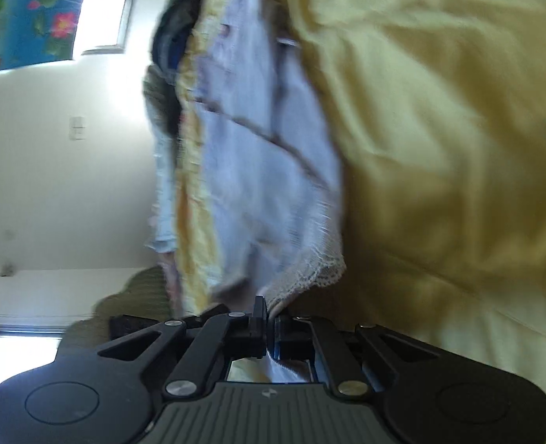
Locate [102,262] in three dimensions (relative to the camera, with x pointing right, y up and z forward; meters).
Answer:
(-1.433, -0.327, 2.155)

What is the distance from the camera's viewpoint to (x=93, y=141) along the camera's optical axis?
1.805m

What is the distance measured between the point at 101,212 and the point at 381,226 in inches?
92.24

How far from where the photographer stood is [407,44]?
0.335 feet

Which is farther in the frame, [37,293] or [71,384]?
[37,293]

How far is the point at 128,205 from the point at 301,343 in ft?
7.561

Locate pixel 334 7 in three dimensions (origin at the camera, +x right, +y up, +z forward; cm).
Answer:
(3.9, 13.6, 14.6)

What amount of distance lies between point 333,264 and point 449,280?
4.9cm

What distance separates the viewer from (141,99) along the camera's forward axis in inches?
72.49

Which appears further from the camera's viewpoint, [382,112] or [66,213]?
[66,213]

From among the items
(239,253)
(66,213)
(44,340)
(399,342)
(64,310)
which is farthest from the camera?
(66,213)

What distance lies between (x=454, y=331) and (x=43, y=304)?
7.617ft

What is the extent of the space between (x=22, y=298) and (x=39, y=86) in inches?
62.30

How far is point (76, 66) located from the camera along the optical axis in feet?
5.059

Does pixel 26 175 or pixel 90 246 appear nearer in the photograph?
pixel 26 175

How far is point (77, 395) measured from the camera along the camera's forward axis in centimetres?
4.4

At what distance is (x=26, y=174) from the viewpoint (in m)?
1.636

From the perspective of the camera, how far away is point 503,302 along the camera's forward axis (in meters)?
0.073

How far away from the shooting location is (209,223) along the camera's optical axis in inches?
18.73

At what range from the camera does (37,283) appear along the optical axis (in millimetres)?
1745

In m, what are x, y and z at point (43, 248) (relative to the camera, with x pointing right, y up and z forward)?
(-1.904, -0.193, 1.876)

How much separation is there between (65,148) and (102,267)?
1.038 metres

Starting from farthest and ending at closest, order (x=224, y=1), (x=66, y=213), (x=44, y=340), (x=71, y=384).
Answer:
(x=66, y=213)
(x=44, y=340)
(x=224, y=1)
(x=71, y=384)
